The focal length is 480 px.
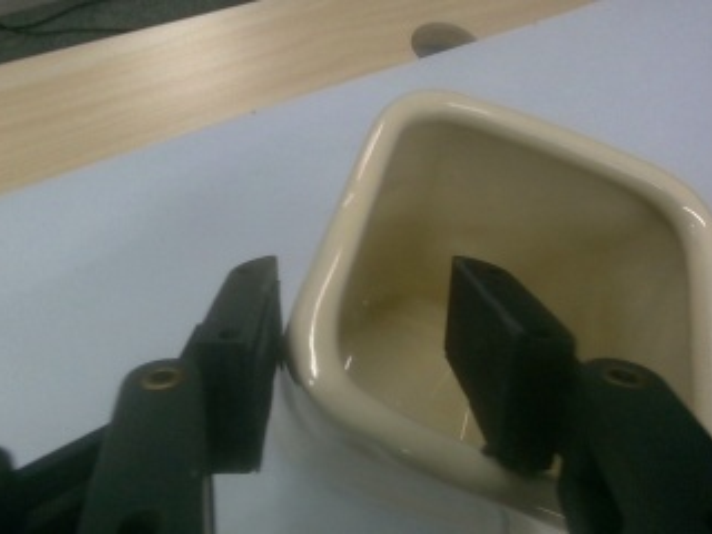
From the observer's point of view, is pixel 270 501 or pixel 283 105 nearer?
pixel 270 501

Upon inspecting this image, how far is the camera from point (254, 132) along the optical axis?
227 millimetres

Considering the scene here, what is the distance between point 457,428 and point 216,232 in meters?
0.123

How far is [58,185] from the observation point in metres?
0.195

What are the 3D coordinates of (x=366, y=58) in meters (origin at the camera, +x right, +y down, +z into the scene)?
(0.006, -0.130, 0.301)

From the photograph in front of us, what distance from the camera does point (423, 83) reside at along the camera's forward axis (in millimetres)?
264

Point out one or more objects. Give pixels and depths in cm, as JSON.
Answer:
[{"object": "cream cup", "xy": [559, 234], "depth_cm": 15.0}]

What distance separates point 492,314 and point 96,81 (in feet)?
0.849

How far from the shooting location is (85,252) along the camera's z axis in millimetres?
184

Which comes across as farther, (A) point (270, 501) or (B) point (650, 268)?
(A) point (270, 501)

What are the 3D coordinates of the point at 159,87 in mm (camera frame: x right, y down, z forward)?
(-109, -100, 258)

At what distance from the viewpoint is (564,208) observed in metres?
0.142

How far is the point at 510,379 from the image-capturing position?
78 mm

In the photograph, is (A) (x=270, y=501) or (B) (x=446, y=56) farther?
(B) (x=446, y=56)

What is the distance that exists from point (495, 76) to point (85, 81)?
0.746 ft

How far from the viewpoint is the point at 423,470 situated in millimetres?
94

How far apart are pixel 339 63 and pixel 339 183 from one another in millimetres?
112

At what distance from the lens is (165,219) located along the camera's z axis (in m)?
0.198
